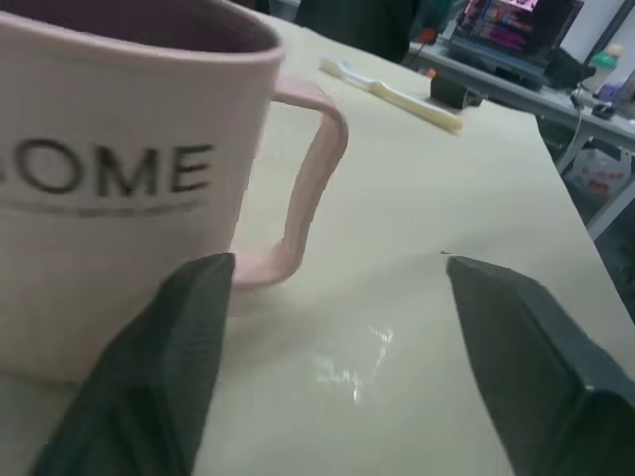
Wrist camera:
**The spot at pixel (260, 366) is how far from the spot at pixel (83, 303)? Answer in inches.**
Close to 3.0 in.

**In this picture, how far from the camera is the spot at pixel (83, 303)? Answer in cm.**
About 10.1 cm.

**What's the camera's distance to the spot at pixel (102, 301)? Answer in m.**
About 0.102 m from the camera.

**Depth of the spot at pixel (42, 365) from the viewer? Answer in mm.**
The spot at pixel (42, 365) sits about 119 mm away.

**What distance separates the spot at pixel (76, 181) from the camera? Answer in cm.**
About 7.9 cm.

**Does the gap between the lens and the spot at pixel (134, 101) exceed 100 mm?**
no

